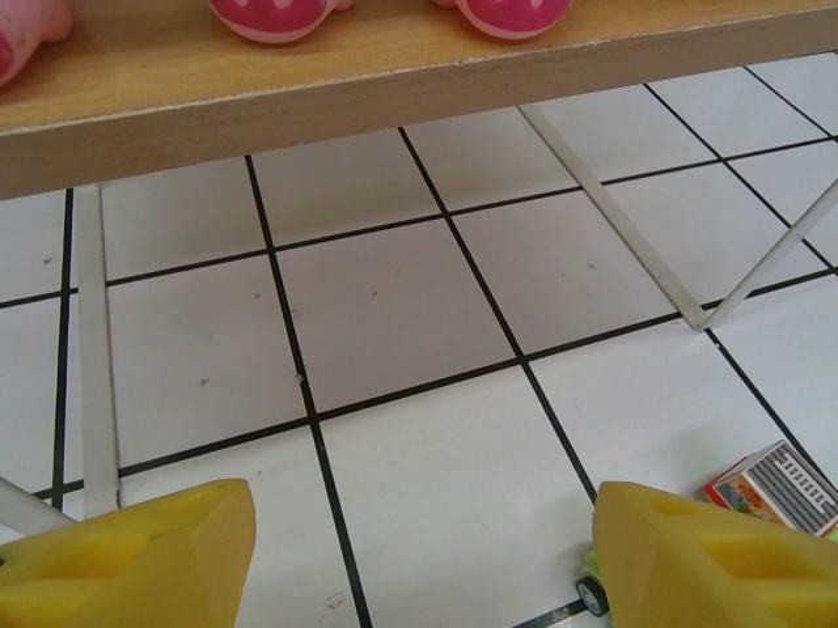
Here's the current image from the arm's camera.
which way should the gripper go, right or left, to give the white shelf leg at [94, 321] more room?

right

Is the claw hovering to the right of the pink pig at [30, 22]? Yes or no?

yes

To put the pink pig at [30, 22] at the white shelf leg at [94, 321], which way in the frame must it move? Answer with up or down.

down

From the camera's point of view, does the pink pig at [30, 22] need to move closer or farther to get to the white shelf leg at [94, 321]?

farther

